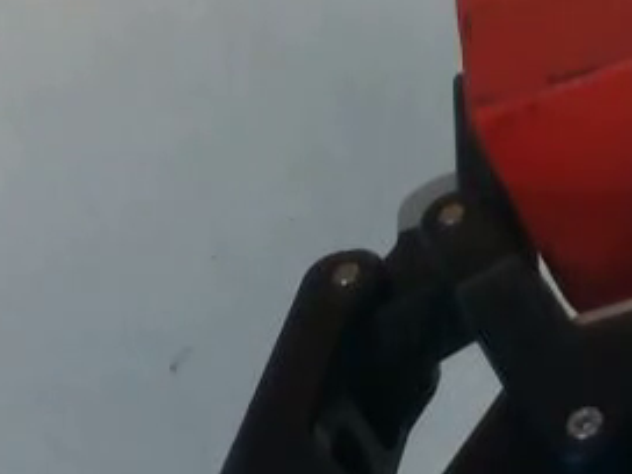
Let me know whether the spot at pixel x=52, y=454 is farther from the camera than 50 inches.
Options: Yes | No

No

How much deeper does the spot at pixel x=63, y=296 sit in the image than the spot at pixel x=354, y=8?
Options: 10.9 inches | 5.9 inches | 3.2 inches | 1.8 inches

3.2 inches

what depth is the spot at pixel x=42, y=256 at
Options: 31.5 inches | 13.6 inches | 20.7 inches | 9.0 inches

20.7 inches

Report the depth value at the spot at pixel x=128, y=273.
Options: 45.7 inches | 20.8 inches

20.8 inches

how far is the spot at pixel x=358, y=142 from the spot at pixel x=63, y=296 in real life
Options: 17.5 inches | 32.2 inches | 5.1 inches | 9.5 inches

5.1 inches

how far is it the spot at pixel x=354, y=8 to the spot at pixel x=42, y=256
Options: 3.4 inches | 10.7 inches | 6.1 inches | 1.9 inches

6.1 inches

